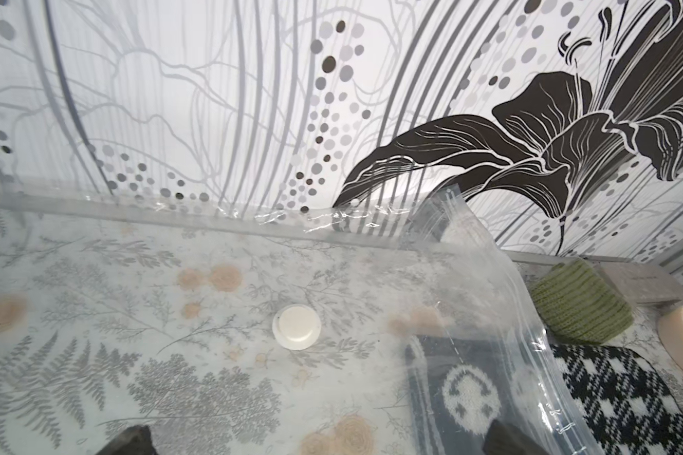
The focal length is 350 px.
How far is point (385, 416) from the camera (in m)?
0.366
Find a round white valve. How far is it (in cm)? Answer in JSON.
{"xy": [295, 320], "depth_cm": 38.4}
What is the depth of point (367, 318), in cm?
43.3
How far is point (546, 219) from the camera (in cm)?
56.8
